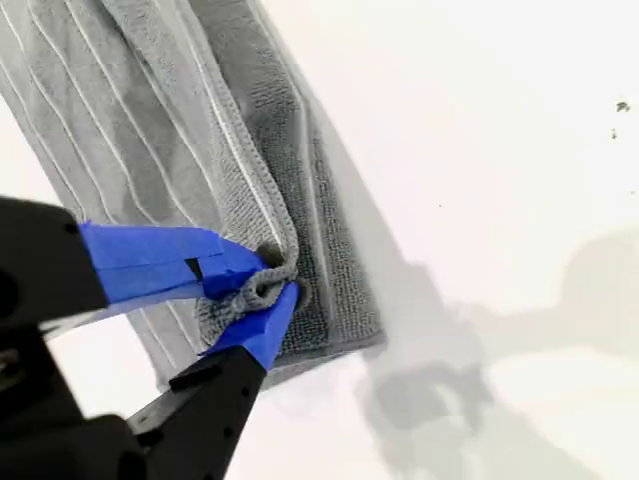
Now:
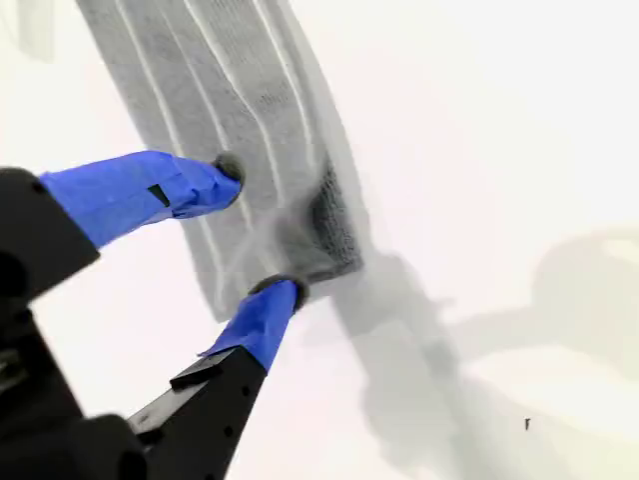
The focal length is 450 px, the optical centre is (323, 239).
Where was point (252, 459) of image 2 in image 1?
out of view
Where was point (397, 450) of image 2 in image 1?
out of view
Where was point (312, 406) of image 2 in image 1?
out of view
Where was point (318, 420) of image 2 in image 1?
out of view
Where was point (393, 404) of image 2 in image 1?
out of view
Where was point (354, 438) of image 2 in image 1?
out of view
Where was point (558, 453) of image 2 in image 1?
out of view
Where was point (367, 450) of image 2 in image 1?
out of view
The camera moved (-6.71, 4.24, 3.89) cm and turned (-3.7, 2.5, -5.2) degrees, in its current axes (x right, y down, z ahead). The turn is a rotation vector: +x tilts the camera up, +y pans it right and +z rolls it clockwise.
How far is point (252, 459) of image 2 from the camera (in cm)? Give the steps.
Match in image 1: out of view, so can't triangulate
Depth ≈ 23.2 cm
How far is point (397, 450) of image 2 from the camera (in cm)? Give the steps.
Match in image 1: out of view, so can't triangulate
Depth ≈ 20.9 cm
